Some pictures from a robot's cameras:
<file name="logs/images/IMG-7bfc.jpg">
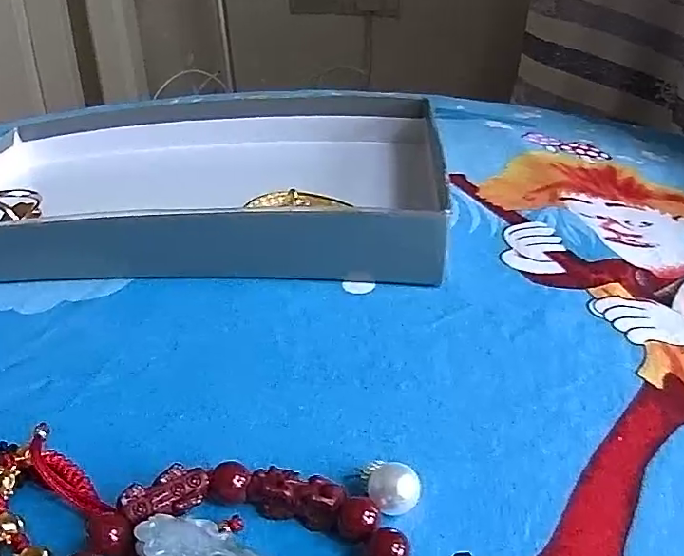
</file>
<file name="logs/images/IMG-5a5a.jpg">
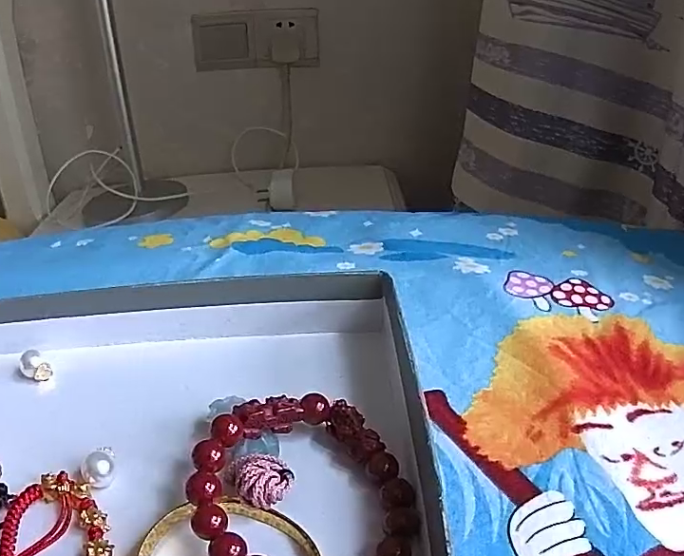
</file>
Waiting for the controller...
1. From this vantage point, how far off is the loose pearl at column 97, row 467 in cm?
19.5 cm
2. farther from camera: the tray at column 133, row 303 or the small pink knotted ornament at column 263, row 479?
the tray
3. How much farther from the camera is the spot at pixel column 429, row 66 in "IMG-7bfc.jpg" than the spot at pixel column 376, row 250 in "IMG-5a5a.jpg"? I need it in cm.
59.5 cm
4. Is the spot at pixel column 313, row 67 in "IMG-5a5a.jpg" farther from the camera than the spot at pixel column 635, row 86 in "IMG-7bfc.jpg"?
yes
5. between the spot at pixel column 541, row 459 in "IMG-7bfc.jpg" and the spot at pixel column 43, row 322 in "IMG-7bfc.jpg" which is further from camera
the spot at pixel column 43, row 322 in "IMG-7bfc.jpg"
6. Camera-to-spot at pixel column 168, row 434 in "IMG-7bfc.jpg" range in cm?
16.9 cm
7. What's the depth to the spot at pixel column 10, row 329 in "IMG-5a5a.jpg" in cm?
26.1 cm
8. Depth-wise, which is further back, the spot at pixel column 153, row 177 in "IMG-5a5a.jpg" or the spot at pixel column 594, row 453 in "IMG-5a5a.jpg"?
the spot at pixel column 153, row 177 in "IMG-5a5a.jpg"
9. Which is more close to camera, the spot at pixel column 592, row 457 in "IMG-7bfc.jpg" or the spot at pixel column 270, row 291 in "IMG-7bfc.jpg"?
the spot at pixel column 592, row 457 in "IMG-7bfc.jpg"
